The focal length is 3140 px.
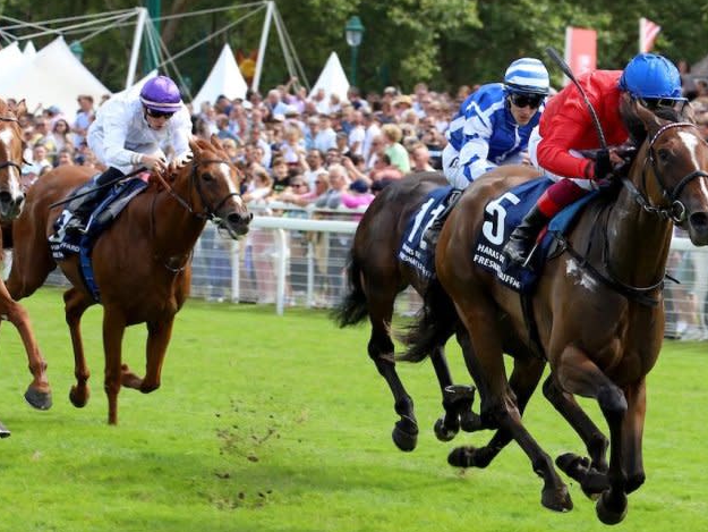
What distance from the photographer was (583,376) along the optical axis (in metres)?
12.3

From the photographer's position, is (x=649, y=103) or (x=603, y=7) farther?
(x=603, y=7)

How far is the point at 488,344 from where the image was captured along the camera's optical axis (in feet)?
48.7

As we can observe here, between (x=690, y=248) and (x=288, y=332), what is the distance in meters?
3.97

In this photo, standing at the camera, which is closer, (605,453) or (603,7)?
(605,453)

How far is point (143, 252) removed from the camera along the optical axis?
18009 millimetres

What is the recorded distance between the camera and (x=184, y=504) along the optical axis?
14.6 m

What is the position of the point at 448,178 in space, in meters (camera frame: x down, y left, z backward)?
(-0.49, -0.52, -17.46)

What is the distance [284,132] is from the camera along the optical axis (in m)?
36.8

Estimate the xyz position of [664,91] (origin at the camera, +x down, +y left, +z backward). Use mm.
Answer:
(-685, -1218, -12325)

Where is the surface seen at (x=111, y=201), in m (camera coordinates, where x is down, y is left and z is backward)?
(-0.39, 1.46, -18.84)

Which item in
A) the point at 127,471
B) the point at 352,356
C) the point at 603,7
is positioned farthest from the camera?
the point at 603,7

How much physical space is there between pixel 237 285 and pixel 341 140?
13.9 feet

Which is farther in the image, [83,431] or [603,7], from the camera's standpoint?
[603,7]

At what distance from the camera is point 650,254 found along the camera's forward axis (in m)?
12.3

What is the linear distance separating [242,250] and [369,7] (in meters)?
34.1

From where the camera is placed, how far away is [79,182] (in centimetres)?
2071

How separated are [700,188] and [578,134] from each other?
1.99m

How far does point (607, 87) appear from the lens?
13.2 m

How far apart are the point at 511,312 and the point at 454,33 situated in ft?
166

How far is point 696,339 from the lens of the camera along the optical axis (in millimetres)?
27564

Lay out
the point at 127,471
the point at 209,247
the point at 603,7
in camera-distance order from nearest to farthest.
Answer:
the point at 127,471, the point at 209,247, the point at 603,7

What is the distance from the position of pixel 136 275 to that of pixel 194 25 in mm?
54190
